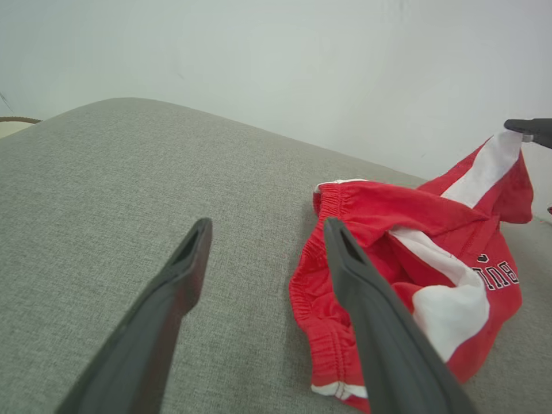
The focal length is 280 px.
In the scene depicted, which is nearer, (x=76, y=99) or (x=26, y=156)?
(x=26, y=156)

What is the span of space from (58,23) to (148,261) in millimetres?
625

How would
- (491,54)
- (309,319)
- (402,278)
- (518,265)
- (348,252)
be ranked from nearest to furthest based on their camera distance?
(348,252) → (309,319) → (402,278) → (518,265) → (491,54)

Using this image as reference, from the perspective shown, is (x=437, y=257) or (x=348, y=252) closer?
(x=348, y=252)

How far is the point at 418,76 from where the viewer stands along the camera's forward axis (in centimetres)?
51.4

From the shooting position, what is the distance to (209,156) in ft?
0.983

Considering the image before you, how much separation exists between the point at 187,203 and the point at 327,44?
42.9 cm

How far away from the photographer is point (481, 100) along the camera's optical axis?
528 mm

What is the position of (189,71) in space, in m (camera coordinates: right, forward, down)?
(-0.173, 0.540, -0.270)

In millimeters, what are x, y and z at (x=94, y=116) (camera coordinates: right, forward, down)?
(-227, 332, -113)

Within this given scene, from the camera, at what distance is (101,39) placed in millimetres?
519

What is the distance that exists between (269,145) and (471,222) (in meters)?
0.236

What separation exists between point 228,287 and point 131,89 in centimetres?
56.0

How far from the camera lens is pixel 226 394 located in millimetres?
143

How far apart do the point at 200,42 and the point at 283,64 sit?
16.1cm

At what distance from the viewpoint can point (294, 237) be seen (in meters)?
0.232

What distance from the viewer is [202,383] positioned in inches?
5.67

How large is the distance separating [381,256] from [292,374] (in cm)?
11.1

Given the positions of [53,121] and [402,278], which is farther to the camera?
[53,121]

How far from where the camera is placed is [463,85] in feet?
1.694

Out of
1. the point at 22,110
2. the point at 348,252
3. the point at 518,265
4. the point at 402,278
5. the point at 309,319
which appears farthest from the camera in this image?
the point at 22,110

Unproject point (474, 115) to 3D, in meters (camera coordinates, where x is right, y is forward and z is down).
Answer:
(0.384, 0.543, -0.176)

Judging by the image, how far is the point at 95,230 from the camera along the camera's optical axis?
0.627 ft
